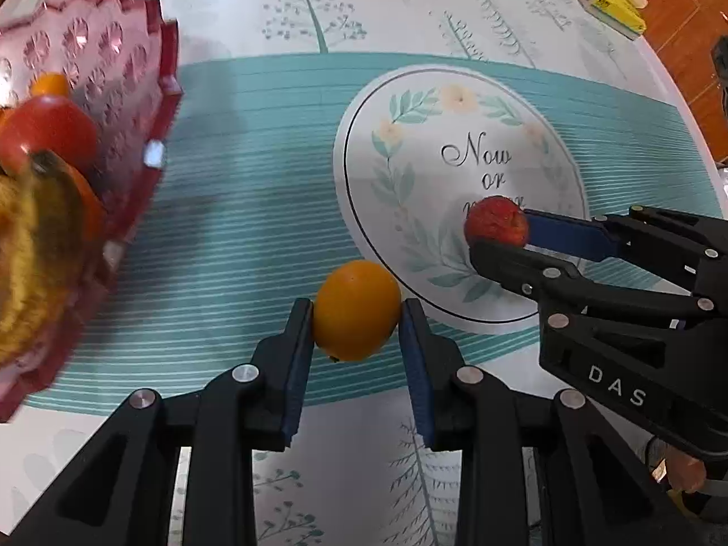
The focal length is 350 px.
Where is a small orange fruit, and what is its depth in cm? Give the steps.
Position in the image: (358, 301)
Opposite edges: (328, 353), (384, 267)
Apparent size = √((384 - 328)² + (353 - 267)²) = 103 px
True size ≈ 3.5 cm
Depth = focal length · true size / apparent size = 350 · 3.5 / 103 = 11.9 cm
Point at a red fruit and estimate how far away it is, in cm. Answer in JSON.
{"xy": [498, 220], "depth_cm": 15.3}
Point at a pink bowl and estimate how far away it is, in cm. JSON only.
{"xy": [114, 45], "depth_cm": 16.0}
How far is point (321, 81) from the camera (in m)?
0.225
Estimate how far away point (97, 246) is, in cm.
9.6
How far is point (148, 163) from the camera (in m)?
0.111
